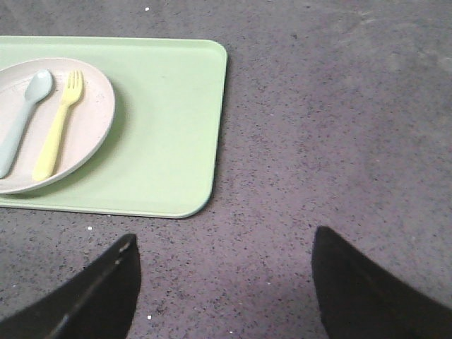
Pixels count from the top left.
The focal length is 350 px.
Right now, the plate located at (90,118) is 35 centimeters from the gripper tips.
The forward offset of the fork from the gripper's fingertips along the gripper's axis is 25 centimeters.
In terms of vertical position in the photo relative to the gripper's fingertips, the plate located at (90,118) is further up.
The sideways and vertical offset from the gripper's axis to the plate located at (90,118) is 16 centimeters to the left and 3 centimeters down.
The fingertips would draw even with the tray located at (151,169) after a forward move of 25 centimeters.
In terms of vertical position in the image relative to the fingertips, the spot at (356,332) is further down.
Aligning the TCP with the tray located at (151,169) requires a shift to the left.
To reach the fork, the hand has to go left.
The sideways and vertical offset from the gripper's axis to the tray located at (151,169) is 8 centimeters to the left and 7 centimeters down.
